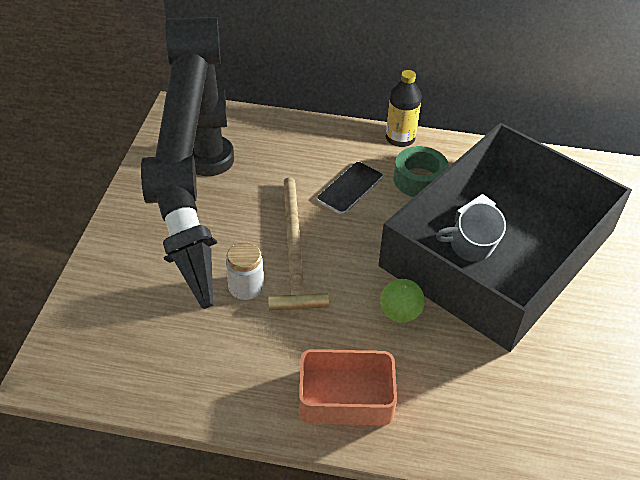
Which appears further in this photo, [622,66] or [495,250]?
[622,66]

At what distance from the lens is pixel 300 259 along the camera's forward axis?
1.48 m

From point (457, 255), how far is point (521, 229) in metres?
0.16

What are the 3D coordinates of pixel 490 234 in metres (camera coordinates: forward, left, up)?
(1.522, -0.338, 0.011)

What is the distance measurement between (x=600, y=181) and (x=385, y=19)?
0.60 metres

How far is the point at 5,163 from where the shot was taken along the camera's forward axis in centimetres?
303.5

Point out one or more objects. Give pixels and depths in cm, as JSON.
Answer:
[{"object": "hammer", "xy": [295, 261], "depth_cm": 146.6}, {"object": "phone", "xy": [349, 188], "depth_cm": 163.1}]

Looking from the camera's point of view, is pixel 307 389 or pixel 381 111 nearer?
pixel 307 389

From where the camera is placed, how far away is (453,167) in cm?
152.0

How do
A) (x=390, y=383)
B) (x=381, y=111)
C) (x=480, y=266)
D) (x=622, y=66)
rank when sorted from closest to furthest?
(x=390, y=383) → (x=480, y=266) → (x=622, y=66) → (x=381, y=111)

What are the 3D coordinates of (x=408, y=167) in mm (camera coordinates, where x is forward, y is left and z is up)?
(1680, -194, 159)

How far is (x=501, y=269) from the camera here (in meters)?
1.50

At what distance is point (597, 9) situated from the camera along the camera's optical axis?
163.1 cm

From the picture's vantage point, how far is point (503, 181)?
166.5cm

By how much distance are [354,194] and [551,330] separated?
488 millimetres

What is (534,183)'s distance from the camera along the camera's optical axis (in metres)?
1.64

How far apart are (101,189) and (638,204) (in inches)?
79.26

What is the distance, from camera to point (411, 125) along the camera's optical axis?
1698 mm
